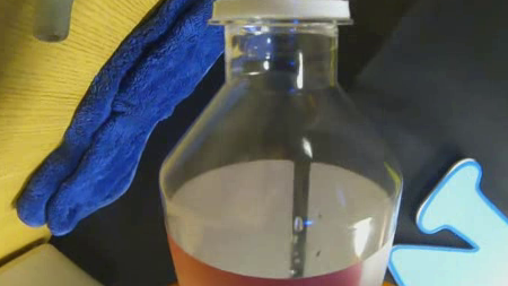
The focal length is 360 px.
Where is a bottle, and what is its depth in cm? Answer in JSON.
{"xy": [278, 171], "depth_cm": 7.8}
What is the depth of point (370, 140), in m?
0.089
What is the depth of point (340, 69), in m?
0.403
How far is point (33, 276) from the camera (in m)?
0.286
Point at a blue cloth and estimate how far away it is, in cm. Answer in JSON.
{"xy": [137, 69], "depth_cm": 27.0}
